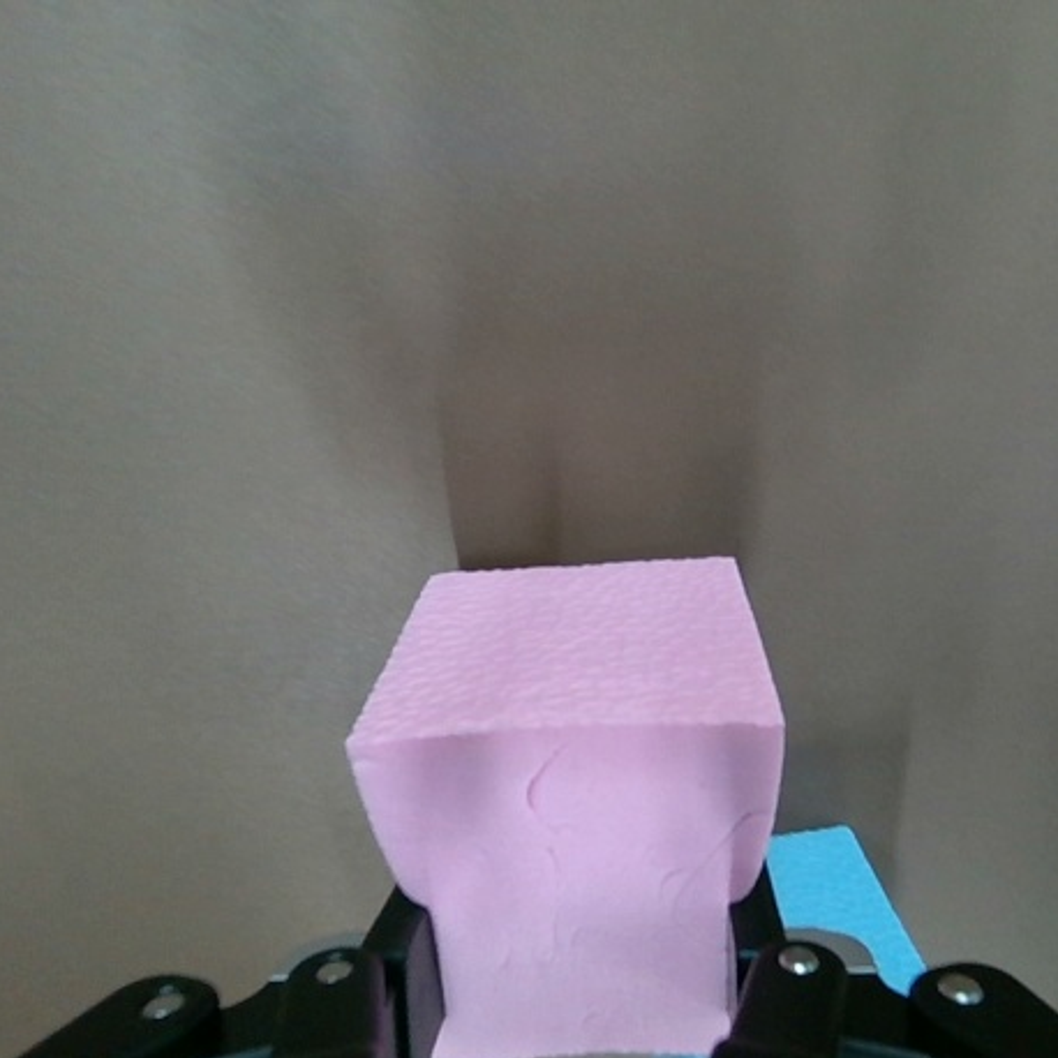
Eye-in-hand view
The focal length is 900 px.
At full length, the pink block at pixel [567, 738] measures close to 8.1 centimeters.
